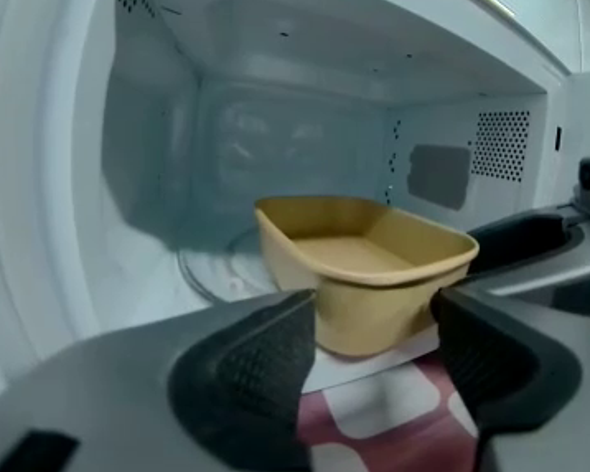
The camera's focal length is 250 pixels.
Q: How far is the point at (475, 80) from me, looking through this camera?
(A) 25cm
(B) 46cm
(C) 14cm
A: (C)
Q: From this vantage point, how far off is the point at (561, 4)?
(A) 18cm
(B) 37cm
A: (B)
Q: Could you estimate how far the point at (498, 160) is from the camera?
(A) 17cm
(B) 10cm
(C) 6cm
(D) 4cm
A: (A)
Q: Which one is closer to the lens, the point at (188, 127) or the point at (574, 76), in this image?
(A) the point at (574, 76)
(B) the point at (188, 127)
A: (A)
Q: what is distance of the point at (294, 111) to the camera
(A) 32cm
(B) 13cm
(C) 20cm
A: (A)
